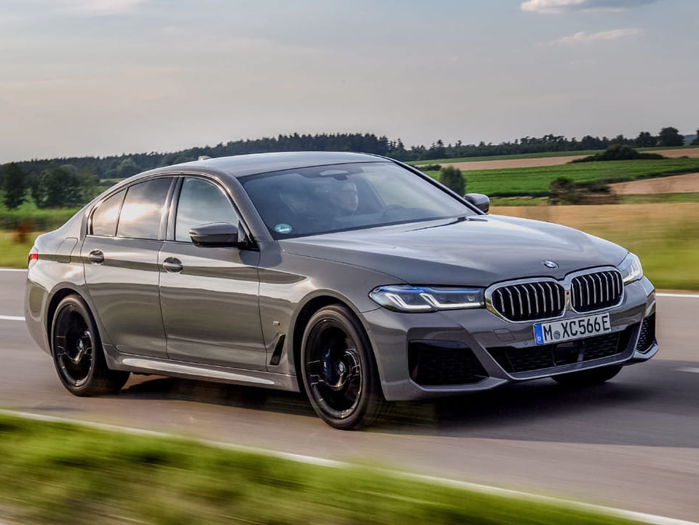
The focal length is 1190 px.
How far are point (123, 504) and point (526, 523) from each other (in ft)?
5.07

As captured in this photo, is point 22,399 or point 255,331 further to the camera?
point 22,399

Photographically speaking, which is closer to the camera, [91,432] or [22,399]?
[91,432]

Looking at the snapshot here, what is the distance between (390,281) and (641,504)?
184 centimetres

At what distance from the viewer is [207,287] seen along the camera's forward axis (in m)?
6.99

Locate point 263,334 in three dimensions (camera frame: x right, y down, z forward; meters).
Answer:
(-0.48, 0.40, 6.63)

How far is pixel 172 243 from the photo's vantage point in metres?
7.39

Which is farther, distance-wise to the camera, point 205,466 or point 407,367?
point 407,367

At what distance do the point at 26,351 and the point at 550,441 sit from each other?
568 centimetres

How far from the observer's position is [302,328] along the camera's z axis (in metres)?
6.45

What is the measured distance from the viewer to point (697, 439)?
18.9 ft

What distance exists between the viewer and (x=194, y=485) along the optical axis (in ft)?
15.3

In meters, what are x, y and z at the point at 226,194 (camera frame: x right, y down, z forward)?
(-0.74, -0.41, 7.18)

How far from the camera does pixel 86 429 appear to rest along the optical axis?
239 inches

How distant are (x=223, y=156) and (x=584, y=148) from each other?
25.0 meters

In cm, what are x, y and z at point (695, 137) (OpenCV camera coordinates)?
(843, -304, 2914)

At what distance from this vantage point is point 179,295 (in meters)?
7.19

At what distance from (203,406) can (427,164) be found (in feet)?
43.5

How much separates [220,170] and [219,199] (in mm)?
236

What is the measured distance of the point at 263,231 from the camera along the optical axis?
684 cm

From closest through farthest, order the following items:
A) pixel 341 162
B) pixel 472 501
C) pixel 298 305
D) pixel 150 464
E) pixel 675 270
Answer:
pixel 472 501
pixel 150 464
pixel 298 305
pixel 341 162
pixel 675 270

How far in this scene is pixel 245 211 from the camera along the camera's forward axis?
699 cm

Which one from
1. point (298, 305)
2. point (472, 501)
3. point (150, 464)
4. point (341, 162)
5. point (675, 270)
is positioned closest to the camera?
point (472, 501)
